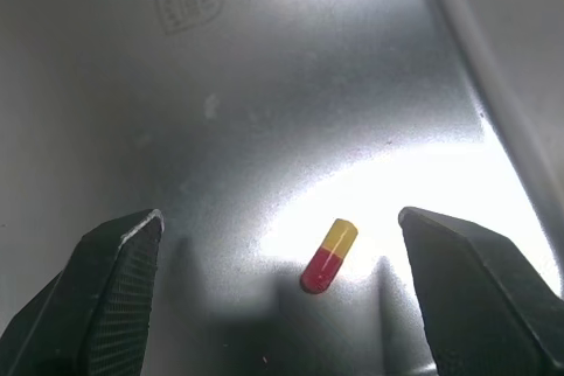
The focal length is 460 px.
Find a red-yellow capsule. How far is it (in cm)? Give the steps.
Location: (329, 255)
Edge pixels: (307, 292), (351, 222)
Apparent size = √((351 - 307)² + (292 - 222)²) = 83 px
True size ≈ 2.1 cm
Depth = focal length · true size / apparent size = 460 · 2.1 / 83 = 11.6 cm
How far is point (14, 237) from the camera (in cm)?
13.5
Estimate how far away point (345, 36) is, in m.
0.135
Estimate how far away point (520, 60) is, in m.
0.117
